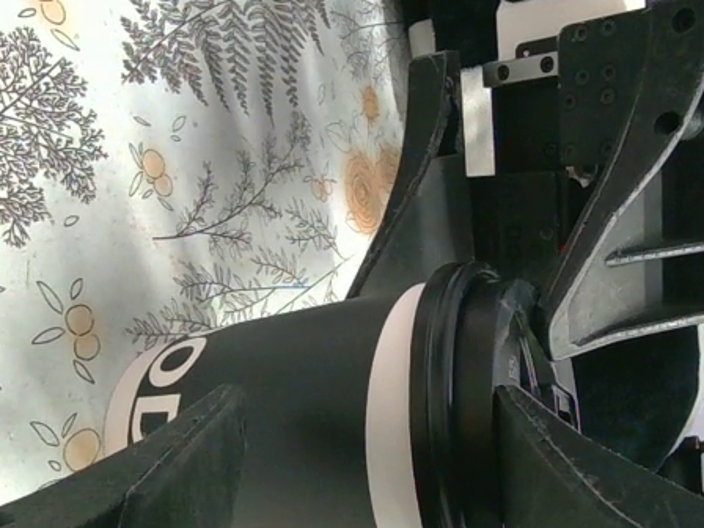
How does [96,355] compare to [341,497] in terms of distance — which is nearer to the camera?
[341,497]

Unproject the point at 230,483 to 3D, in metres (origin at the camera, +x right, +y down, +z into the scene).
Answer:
(-0.024, 0.044, 0.133)

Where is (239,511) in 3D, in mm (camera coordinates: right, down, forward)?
(-28, 61, 164)

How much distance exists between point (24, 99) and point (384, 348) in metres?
0.12

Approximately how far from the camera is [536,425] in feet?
0.37

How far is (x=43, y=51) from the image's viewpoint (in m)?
0.20

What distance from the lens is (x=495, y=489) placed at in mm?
135

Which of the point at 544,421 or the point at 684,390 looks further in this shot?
the point at 684,390

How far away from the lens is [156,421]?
185 millimetres

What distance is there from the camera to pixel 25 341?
180mm

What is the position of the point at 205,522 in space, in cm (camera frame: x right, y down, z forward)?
(-2.5, 4.4, 11.2)

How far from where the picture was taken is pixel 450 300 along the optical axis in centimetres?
14.8

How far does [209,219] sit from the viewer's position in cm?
25.2

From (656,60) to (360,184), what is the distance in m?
0.18

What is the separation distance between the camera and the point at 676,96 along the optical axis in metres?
0.20

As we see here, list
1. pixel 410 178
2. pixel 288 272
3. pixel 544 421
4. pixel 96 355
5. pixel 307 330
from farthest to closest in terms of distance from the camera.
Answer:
pixel 288 272
pixel 410 178
pixel 96 355
pixel 307 330
pixel 544 421

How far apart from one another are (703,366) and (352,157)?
27.3 centimetres

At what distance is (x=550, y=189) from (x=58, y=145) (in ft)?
0.55

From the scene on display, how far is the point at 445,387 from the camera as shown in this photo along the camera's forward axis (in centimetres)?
13.9

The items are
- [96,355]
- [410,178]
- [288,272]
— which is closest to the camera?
[96,355]

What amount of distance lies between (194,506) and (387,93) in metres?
0.34

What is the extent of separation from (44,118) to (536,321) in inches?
5.79
